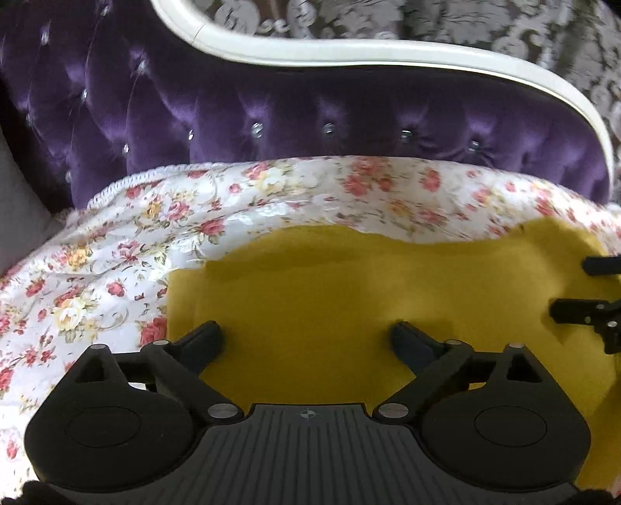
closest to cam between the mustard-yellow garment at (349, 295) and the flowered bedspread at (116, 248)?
the mustard-yellow garment
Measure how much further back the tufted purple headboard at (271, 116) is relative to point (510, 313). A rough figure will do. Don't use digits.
eighteen centimetres
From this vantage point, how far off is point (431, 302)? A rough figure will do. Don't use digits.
fourteen centimetres
